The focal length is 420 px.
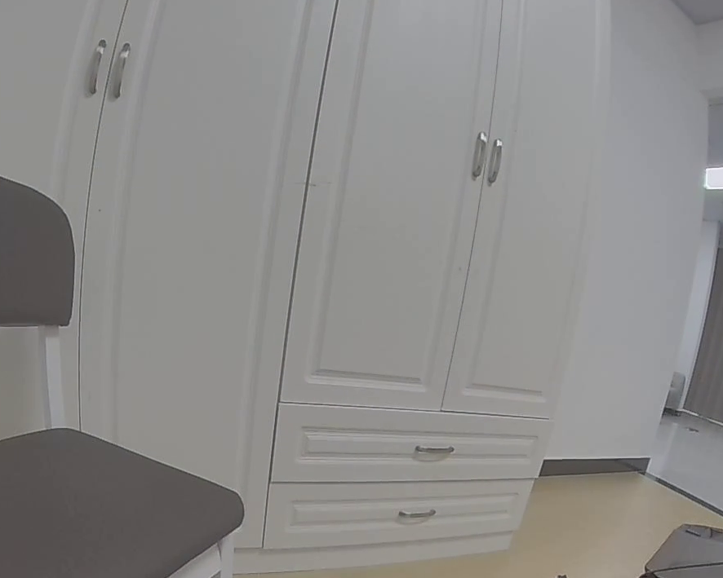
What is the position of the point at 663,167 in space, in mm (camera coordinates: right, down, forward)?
(1617, -755, 2106)

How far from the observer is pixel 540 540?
1218 mm

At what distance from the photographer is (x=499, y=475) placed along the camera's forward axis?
106.2 cm

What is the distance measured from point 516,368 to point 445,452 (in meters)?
0.290

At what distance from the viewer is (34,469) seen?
0.376 meters

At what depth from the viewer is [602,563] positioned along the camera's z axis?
3.578ft

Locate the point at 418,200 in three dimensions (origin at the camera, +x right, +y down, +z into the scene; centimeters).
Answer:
(12.1, -19.4, 94.2)

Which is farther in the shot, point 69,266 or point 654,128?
point 654,128

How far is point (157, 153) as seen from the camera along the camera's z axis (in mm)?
744

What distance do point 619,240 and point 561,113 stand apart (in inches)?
45.84

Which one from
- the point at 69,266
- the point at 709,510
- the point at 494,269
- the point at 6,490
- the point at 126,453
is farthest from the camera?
the point at 709,510

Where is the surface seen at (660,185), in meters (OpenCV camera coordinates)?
(1.584, -0.647, 2.094)

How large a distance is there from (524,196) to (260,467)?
2.935 ft

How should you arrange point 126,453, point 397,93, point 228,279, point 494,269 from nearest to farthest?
1. point 126,453
2. point 228,279
3. point 397,93
4. point 494,269

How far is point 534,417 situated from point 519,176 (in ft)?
2.076

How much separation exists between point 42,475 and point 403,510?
0.845 meters

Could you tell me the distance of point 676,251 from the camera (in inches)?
85.87

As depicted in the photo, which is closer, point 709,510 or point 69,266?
point 69,266

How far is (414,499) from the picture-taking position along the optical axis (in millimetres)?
968

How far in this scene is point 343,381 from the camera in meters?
0.890

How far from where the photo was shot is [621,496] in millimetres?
1765

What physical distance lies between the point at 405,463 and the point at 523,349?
0.428 m

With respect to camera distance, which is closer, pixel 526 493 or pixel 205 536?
pixel 205 536
